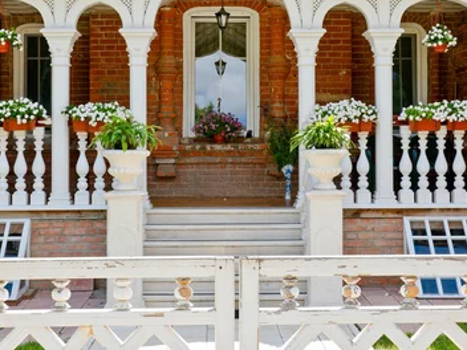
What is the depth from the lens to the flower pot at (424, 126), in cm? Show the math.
Edge pixels: (408, 125), (440, 125)
Real size across the line of sight ~ 39.1 cm
Size in the image = 440 - 408 = 32 px
Focal length ~ 730 px
Depth = focal length * real size / size in the image = 730 * 39.1 / 32 = 892.0 cm
